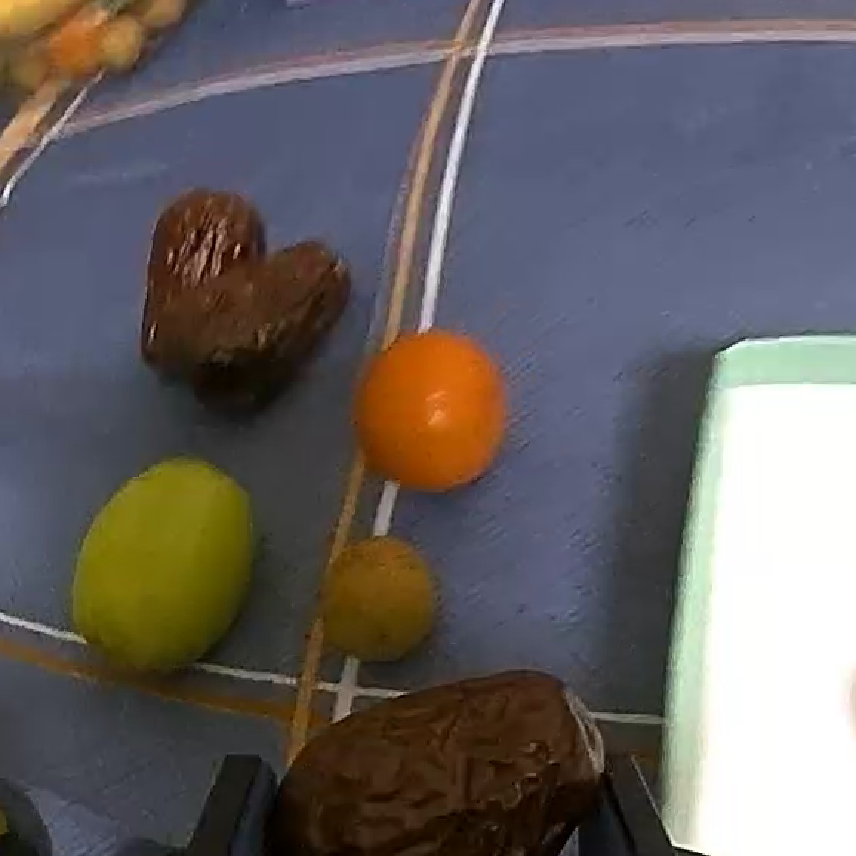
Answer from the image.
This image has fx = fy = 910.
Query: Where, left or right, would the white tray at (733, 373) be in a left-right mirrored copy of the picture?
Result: Left
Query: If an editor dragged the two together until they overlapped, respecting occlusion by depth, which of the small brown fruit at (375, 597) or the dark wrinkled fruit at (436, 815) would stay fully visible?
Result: The dark wrinkled fruit
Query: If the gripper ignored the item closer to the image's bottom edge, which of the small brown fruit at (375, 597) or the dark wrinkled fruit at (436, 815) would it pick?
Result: The small brown fruit
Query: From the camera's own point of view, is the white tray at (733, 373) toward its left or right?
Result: Right
